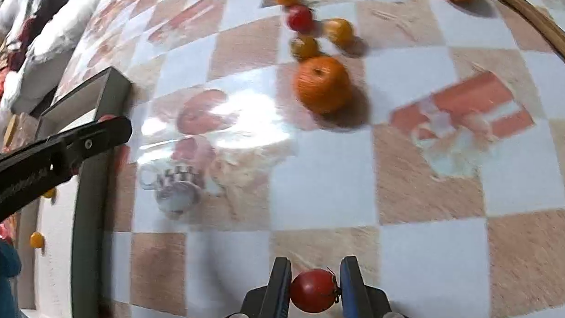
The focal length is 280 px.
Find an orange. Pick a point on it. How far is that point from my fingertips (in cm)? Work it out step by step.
Where the fingertips would meet: at (316, 273), depth ≈ 12.9 cm
Orange: at (321, 85), depth ≈ 15.8 cm
Forward = object depth - fingertip depth = 15.8 - 12.9 = 2.9 cm
Right of the fingertips ≈ 0.4 cm
Down from the fingertips ≈ -10.1 cm
Total distance = √(forward² + right² + down²) = √(2.9² + 0.4² + (-10.1)²) = 10.5 cm
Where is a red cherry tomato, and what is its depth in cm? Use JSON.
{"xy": [314, 289], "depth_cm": 10.9}
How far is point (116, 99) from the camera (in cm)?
23.3
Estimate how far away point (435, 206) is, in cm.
15.4
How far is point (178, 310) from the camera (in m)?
0.18
